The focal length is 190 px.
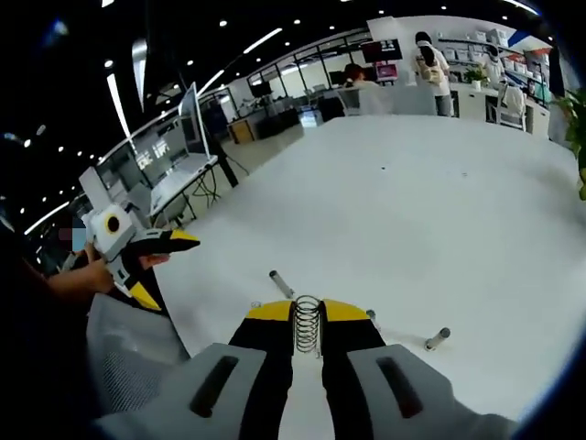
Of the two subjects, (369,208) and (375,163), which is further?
(375,163)

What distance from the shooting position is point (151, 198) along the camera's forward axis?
0.560 metres

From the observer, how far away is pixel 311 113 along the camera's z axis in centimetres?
499.1

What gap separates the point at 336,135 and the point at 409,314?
78.0 cm

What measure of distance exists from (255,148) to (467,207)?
188.53 inches

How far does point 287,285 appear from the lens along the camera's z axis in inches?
10.47

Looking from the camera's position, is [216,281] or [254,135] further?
[254,135]

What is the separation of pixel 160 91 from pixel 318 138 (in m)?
5.184

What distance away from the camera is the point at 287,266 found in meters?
0.327

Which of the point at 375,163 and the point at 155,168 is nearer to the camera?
the point at 375,163

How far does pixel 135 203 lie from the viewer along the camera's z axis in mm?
1664

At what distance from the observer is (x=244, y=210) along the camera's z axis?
535 mm

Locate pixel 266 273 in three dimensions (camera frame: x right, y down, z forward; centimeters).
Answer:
(-6.0, 10.0, 32.8)

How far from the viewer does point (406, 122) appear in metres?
0.712

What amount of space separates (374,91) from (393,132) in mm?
426

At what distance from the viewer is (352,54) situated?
3663 millimetres

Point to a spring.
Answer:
[309,323]

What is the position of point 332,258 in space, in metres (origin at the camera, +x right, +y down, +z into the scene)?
(0.051, 0.069, 0.306)
